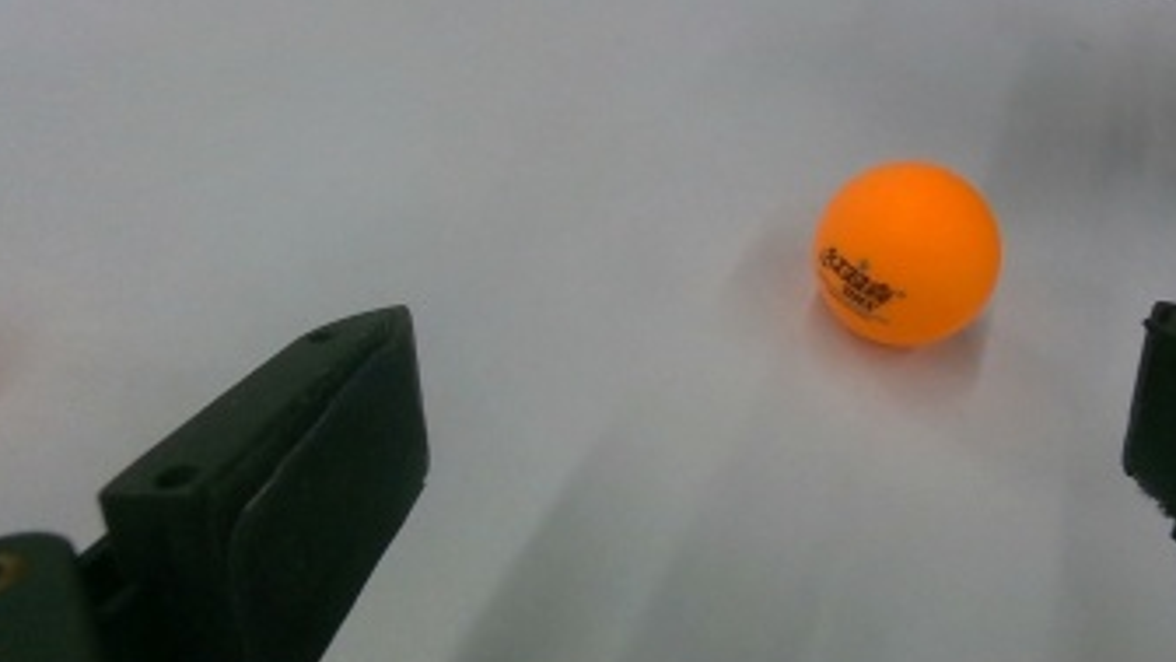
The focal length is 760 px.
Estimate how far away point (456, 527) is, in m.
0.133
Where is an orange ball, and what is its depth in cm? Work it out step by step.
Position in the image: (911, 232)
Opposite edges: (813, 253), (999, 253)
Apparent size = 999 - 813 = 186 px
Real size ≈ 3.8 cm
Distance from the camera = focal length · real size / apparent size = 760 · 3.8 / 186 = 15.5 cm
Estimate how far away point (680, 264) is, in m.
0.187
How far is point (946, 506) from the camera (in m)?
0.150
